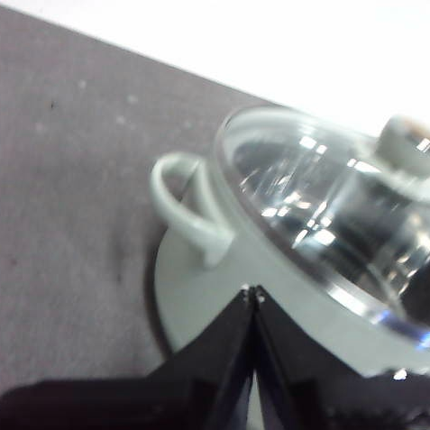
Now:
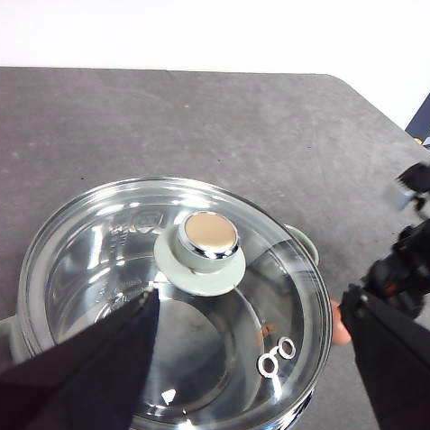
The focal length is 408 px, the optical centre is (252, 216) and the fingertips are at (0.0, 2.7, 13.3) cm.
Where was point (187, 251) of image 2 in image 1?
[399, 137]
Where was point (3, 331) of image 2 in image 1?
[189, 169]
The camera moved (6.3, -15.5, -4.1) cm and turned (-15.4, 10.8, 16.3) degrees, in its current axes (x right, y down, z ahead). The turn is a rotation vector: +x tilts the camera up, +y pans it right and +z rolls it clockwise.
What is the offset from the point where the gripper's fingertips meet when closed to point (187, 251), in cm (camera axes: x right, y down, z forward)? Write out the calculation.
Match in image 1: (399, 137)
Lens distortion: small
With the camera's turn undone = (399, 137) rotated by (15.4, -10.8, -16.3) degrees = (283, -9)
Disparity in y = -9 - 251 = -260 px
Pixels from centre = -9 - 216 = -225 px
Depth = (focal length · move down - pixels from centre · move ahead) / disparity = (408 · (-15.5) - (-225) · (-4.1)) / (-260) = (-6324 - 922.5) / (-260) = -7246.5 / (-260) = 27.9 cm
Right of the camera = (x - centre x) · depth / focal length = (187 - 252) · 27.9 / 408 = -4.4 cm
Down from the camera = (y - centre y) · depth / focal length = (251 - 216) · 27.9 / 408 = 2.4 cm
From the fingertips = (right, down, depth) - fingertips = (-4.4, 2.4, 27.9) - (0.0, 2.7, 13.3) = (-4.4, -0.3, 14.6) cm
Between the fingers? no
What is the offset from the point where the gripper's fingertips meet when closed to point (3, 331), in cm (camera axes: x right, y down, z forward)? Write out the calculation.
Match in image 1: (189, 169)
Lens distortion: small
With the camera's turn undone = (189, 169) rotated by (15.4, -10.8, -16.3) degrees = (71, 81)
Disparity in y = 81 - 331 = -250 px
Pixels from centre = 81 - 216 = -135 px
Depth = (focal length · move down - pixels from centre · move ahead) / disparity = (408 · (-15.5) - (-135) · (-4.1)) / (-250) = (-6324 - 553.5) / (-250) = -6877.5 / (-250) = 27.5 cm
Right of the camera = (x - centre x) · depth / focal length = (3 - 252) · 27.5 / 408 = -16.8 cm
Down from the camera = (y - centre y) · depth / focal length = (331 - 216) · 27.5 / 408 = 7.8 cm
From the fingertips = (right, down, depth) - fingertips = (-16.8, 7.8, 27.5) - (0.0, 2.7, 13.3) = (-16.8, 5.1, 14.2) cm
Between the fingers? no
